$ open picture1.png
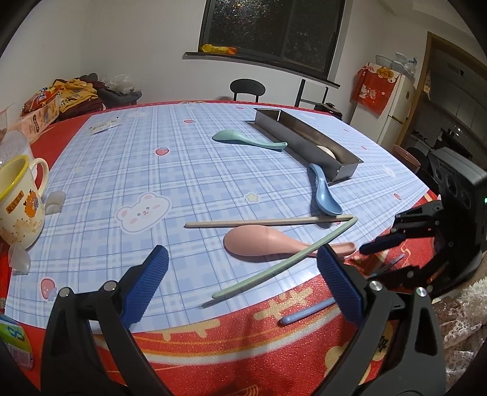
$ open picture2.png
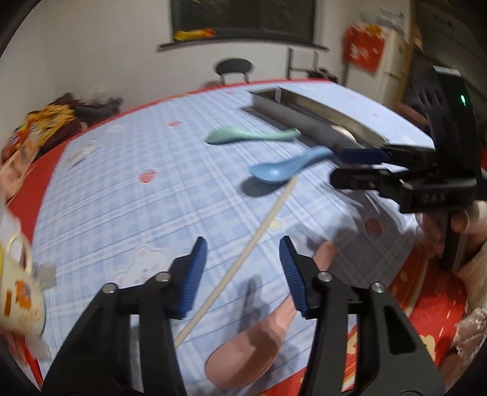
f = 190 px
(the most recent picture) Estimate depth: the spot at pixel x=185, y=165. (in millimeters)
245 mm
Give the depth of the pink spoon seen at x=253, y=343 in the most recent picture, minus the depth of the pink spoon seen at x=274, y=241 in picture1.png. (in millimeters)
-73 mm
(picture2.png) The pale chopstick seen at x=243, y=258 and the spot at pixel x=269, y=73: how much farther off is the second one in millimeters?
1160 mm
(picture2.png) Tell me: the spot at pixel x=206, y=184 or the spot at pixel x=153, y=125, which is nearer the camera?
the spot at pixel x=206, y=184
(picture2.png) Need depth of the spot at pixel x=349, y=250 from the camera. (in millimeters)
158 mm
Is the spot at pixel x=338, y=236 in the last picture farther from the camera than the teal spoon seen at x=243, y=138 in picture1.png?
no
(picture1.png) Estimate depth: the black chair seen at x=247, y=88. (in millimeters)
1139 mm
